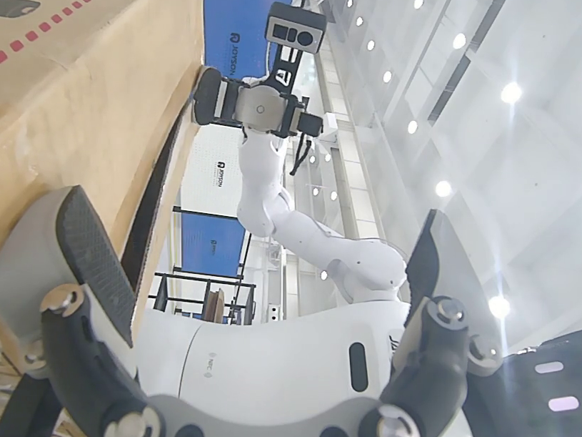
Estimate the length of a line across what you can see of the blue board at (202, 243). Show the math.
Real size: about 79.4 cm
Endpoints: (181, 241), (241, 249)
Size in the image = sqrt((241 - 181)^2 + (249 - 241)^2) = 61 px
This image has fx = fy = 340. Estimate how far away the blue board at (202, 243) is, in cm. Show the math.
Distance = focal length * real size / size in the image = 340 * 79.4 / 61 = 442.6 cm
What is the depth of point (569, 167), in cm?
378.2
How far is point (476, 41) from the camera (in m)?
4.81
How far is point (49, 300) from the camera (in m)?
0.07
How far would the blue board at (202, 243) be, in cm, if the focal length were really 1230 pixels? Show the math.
Distance = focal length * real size / size in the image = 1230 * 79.4 / 61 = 1601.0 cm
